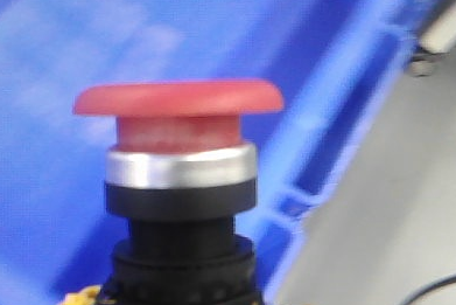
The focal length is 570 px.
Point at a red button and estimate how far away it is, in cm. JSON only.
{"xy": [170, 117], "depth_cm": 9.9}
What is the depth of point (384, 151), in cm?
151.9
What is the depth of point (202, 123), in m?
0.099
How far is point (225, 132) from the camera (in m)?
0.102
